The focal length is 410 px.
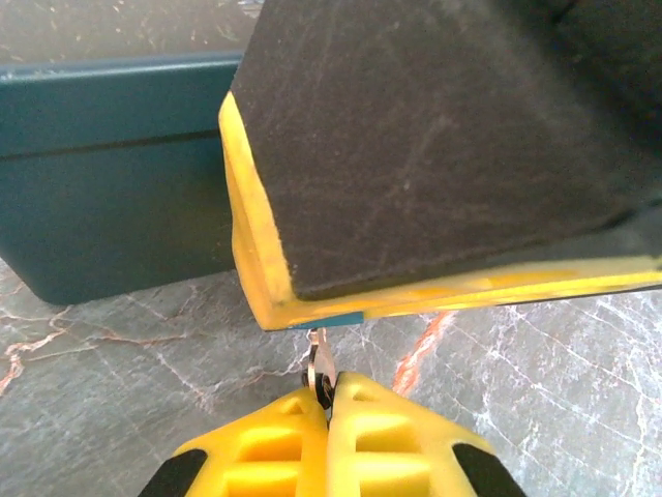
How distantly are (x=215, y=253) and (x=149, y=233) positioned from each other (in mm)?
22

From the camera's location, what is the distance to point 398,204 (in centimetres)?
3.7

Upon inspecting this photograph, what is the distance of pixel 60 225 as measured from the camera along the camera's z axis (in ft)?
0.297

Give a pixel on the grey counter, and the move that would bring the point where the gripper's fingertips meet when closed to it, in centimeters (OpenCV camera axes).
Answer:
(124, 362), offset (-5.7, -0.3, 1.9)

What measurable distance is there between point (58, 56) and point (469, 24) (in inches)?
3.03

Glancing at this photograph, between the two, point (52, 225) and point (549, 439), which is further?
point (549, 439)

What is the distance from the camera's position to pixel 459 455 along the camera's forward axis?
0.201 feet

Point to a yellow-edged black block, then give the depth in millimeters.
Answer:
[434,155], 34 millimeters

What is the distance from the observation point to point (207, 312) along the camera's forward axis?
12.4 centimetres

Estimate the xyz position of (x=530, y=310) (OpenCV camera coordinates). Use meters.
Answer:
(0.071, 0.021, 0.140)

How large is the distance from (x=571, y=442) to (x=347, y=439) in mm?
87

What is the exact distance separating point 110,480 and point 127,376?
25 mm

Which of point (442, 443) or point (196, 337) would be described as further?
point (196, 337)

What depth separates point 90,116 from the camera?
0.250 ft

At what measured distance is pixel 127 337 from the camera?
117 millimetres

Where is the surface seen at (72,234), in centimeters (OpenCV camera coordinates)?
(-5.9, -0.3, 9.4)

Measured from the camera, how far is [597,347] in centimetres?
13.5

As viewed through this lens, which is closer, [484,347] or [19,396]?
[19,396]

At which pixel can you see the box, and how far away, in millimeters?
[103,176], 83 millimeters

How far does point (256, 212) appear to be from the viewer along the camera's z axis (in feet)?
0.175
